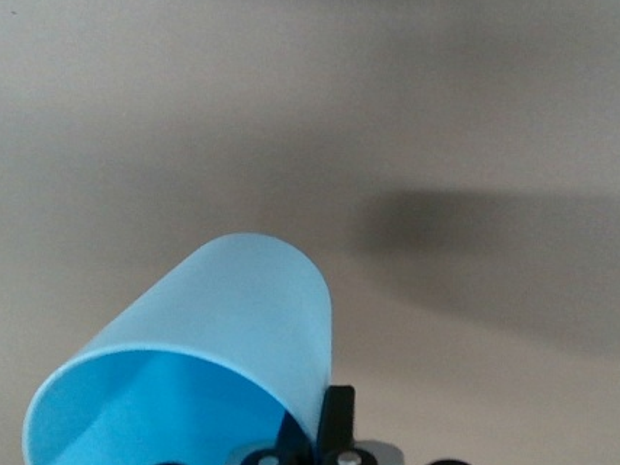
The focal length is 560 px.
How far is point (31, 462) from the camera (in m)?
0.146
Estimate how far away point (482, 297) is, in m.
0.252
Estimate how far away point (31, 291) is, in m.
0.346
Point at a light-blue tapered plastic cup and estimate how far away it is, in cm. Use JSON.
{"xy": [190, 379], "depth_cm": 20.5}
